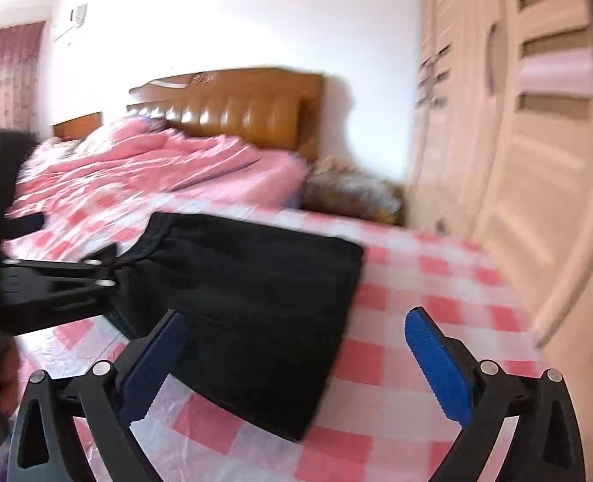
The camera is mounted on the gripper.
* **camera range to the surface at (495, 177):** 469 mm
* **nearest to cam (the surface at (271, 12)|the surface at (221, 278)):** The surface at (221, 278)
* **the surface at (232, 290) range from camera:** 268 mm
